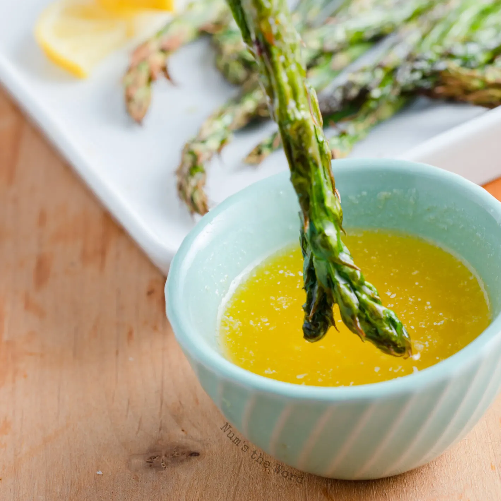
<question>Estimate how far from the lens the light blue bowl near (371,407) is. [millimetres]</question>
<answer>Approx. 334mm</answer>
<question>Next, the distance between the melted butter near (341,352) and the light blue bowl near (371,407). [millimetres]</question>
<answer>Approx. 34mm</answer>
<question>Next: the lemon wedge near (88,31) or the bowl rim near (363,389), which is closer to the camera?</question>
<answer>The bowl rim</answer>
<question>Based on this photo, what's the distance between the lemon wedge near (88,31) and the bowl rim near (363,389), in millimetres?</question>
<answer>Approx. 287mm</answer>
